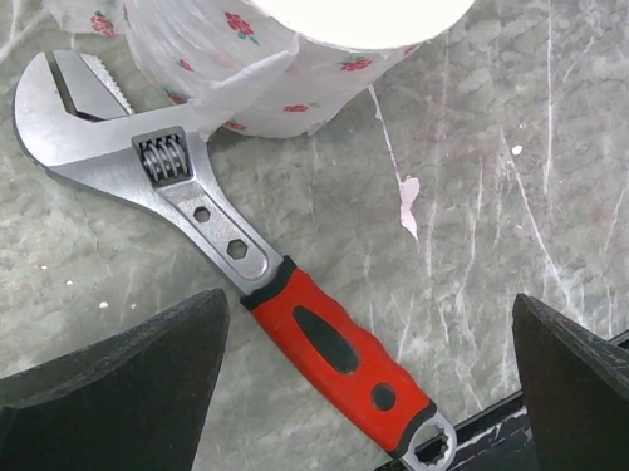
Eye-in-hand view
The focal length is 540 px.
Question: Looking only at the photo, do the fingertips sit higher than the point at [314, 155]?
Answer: no

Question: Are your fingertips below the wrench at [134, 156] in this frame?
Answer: yes

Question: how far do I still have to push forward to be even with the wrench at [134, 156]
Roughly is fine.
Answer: 8 cm

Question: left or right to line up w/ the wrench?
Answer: left

